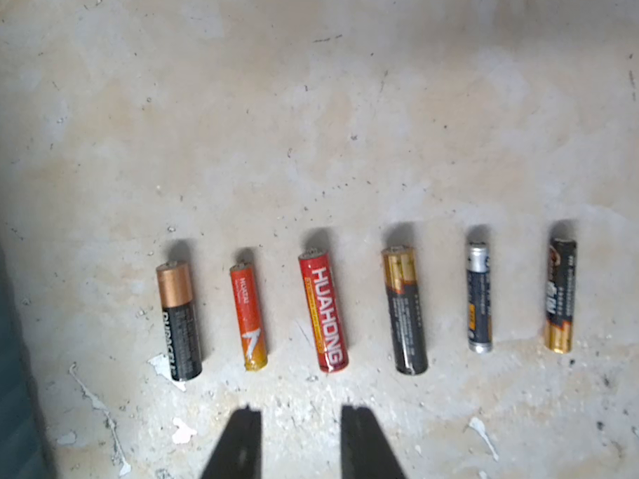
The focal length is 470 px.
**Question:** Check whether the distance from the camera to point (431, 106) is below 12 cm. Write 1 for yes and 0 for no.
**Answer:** 0

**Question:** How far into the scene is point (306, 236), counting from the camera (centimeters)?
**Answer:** 21.3 cm

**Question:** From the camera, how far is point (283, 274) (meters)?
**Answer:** 0.217 m

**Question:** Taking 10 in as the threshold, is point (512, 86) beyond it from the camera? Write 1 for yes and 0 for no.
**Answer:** 0

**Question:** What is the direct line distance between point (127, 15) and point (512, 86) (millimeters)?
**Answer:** 169 mm

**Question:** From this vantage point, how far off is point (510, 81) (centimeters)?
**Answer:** 19.8 cm

